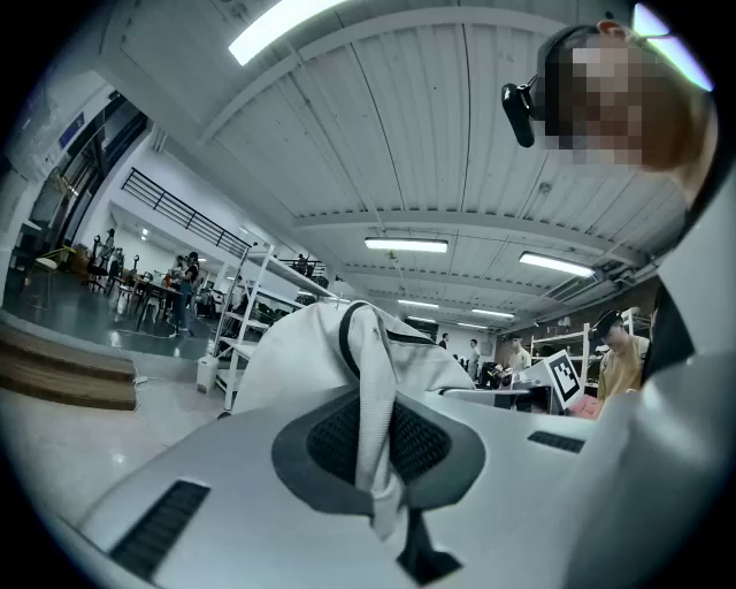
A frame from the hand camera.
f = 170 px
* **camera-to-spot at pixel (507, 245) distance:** 2.16 m
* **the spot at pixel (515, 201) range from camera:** 1.44 m
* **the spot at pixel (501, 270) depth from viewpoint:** 2.83 m
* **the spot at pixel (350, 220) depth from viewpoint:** 2.43 m
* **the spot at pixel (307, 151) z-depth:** 1.51 m
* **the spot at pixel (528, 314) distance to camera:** 3.76 m
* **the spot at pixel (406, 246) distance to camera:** 2.37 m
